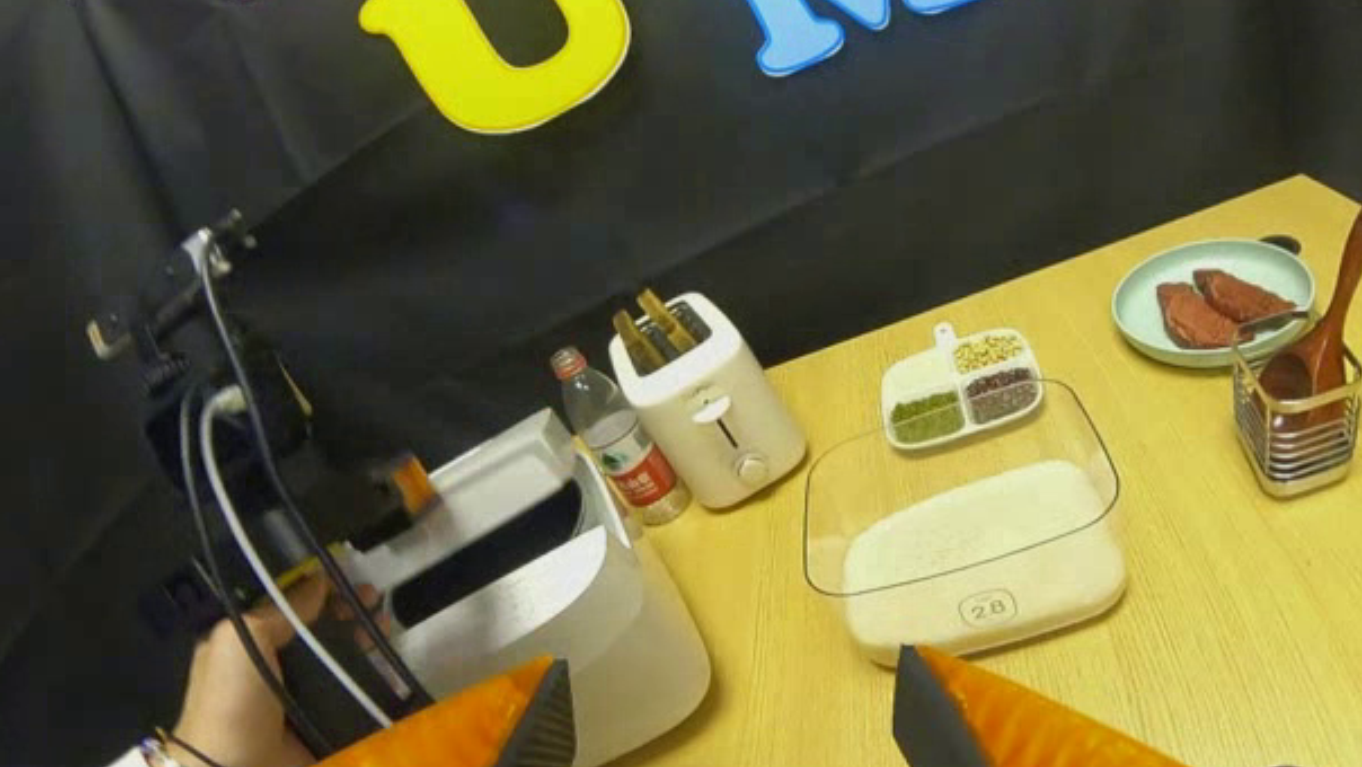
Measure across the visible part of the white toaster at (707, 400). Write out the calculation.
Physical span ≈ 12.4 cm
Edge pixels: (653, 436), (761, 366)
Span in the image = sqrt((761 - 653)^2 + (436 - 366)^2) = 129 px
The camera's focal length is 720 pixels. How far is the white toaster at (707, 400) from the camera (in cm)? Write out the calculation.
Distance = focal length * physical span / span in the image = 720 * 12.4 / 129 = 69.2 cm
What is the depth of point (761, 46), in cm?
78.8
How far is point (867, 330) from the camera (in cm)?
95.6
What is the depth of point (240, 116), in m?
0.806
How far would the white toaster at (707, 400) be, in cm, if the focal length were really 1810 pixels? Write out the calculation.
Distance = focal length * physical span / span in the image = 1810 * 12.4 / 129 = 174.0 cm
